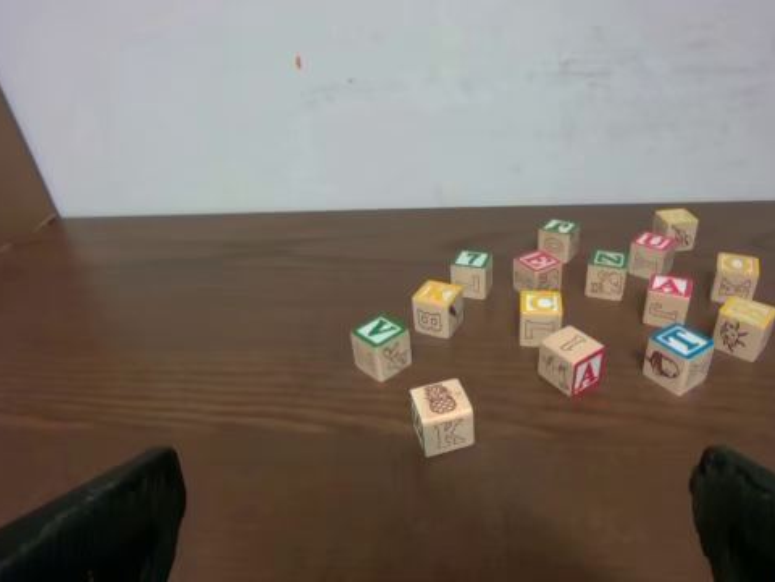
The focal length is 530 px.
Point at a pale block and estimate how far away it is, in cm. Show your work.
Location: (438, 307)
Edges: (432, 336), (442, 283)
Apparent span = sqrt((442 - 432)^2 + (336 - 283)^2) = 54 px
Physical span ≈ 4.1 cm
Depth = focal length * physical span / apparent span = 530 * 4.1 / 54 = 40.2 cm
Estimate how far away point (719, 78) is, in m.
0.53
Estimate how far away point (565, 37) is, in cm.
51.9
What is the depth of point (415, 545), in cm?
26.0
